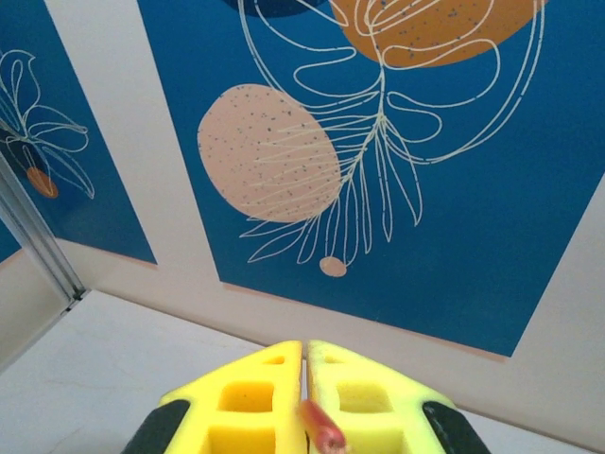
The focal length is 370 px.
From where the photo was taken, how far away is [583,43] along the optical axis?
0.805 ft

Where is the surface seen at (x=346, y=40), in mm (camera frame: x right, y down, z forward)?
(37, -152, 300)

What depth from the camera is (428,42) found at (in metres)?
0.279

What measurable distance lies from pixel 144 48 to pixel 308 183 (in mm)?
218

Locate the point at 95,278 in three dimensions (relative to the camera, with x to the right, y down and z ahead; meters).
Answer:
(-0.415, 0.104, 0.749)

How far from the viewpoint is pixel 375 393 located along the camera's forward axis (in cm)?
7.2

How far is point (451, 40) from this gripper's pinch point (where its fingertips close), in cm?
27.2

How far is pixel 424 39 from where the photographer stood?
10.97 inches

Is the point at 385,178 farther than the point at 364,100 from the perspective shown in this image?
Yes

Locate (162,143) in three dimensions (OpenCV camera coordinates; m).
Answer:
(-0.168, -0.102, 0.450)

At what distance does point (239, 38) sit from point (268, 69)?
37 mm

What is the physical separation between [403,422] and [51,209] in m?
0.747

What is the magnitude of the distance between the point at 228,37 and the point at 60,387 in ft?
1.989

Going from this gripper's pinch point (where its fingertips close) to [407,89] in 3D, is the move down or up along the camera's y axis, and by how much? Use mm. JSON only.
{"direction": "up", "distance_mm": 147}

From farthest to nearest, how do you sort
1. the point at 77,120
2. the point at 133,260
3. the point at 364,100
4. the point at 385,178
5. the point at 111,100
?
the point at 133,260 → the point at 77,120 → the point at 111,100 → the point at 385,178 → the point at 364,100

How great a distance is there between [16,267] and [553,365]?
2.857ft

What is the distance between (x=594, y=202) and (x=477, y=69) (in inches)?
5.88

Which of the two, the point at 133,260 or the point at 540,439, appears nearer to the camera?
the point at 540,439

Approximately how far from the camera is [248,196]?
45.0cm

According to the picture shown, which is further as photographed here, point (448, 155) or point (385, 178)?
point (385, 178)

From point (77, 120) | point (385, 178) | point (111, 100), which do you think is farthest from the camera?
point (77, 120)

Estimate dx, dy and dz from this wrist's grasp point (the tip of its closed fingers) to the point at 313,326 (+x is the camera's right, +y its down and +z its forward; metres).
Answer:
(0.018, 0.118, 0.473)

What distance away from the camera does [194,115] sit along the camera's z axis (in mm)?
406

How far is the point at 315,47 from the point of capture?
31.3 cm

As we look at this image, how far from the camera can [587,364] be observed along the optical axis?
0.410m

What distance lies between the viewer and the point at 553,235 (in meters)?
0.335

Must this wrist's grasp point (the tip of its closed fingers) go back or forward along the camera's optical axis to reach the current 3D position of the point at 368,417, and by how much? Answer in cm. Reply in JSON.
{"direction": "back", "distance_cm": 3.4}
